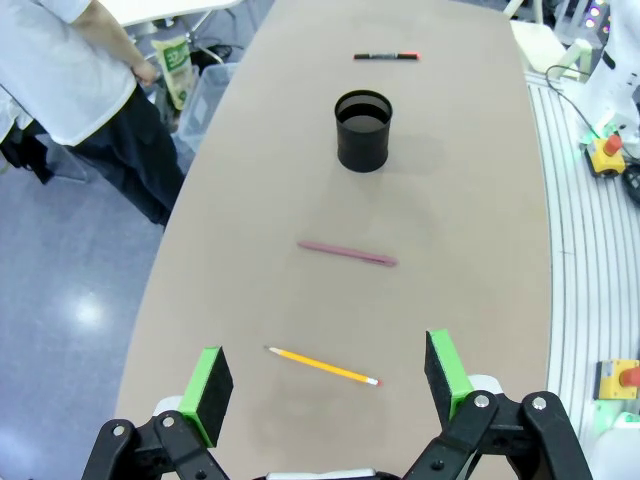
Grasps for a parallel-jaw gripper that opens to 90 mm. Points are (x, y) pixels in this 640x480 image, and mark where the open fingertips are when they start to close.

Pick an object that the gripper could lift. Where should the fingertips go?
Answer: [[335, 141], [392, 136]]

